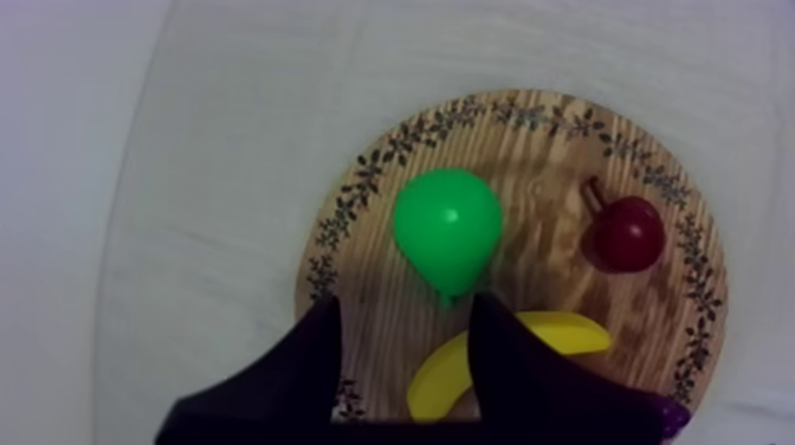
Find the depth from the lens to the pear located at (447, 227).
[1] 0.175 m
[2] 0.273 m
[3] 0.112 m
[2]
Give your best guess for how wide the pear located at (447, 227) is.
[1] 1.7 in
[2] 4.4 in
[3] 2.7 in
[3]
